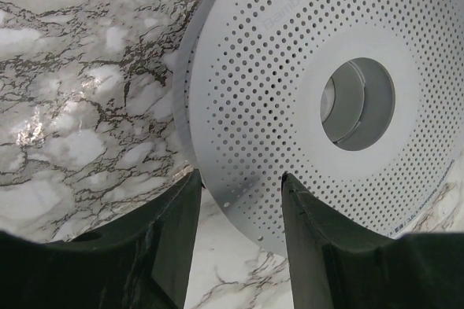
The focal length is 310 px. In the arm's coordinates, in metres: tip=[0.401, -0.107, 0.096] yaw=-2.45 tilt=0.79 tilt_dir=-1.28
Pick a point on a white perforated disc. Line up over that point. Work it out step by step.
White perforated disc: at (298, 12)
Where the gripper would land: (234, 175)
Error right in the image ≈ 0.033 m
Error up in the image ≈ 0.081 m
Image right, in the arm's axes = (cos(yaw), sin(yaw)) = (cos(-2.45), sin(-2.45)) = (-0.770, -0.638)
Image up, in the arm's axes = (-sin(yaw), cos(yaw)) = (0.638, -0.770)
Move = error right × image right + error up × image up = 0.033 × (-0.770, -0.638) + 0.081 × (0.638, -0.770) = (0.026, -0.083) m
Target = tip + move = (0.401, -0.107) + (0.026, -0.083) = (0.427, -0.190) m
Distance to move = √(0.026² + (-0.083)²) = 0.087 m
Lined up already (within 0.02 m)? 0.087 ≥ 0.02, so no
